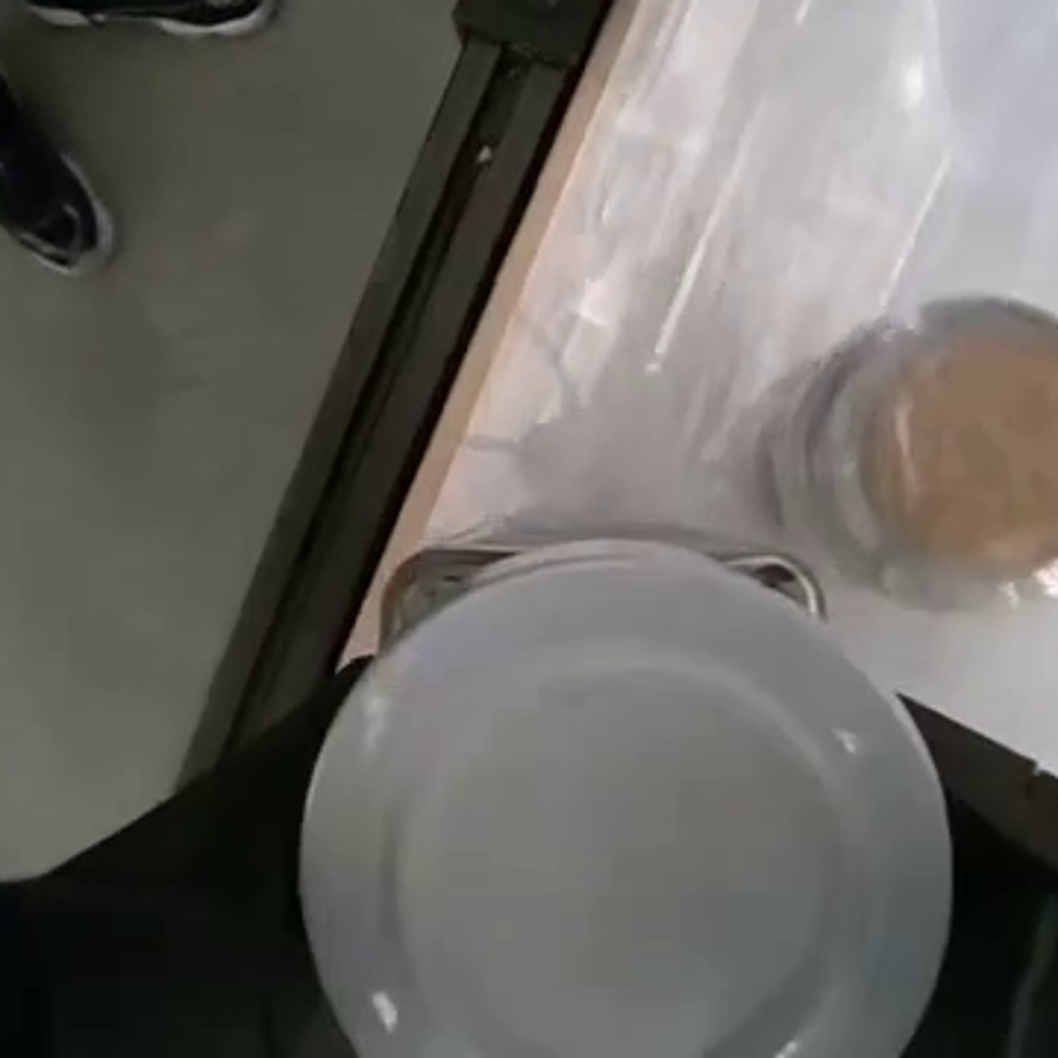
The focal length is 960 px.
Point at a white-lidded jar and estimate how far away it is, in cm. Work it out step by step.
Pixel: (624, 809)
Opposite edges: (307, 797), (944, 797)
Apparent size = 944 - 307 = 637 px
Real size ≈ 4.6 cm
Distance from the camera = focal length × real size / apparent size = 960 × 4.6 / 637 = 6.9 cm
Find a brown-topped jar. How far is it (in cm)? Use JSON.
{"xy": [971, 456], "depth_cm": 11.6}
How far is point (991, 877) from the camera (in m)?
0.065
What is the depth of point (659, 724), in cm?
6.7
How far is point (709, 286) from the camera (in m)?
0.179
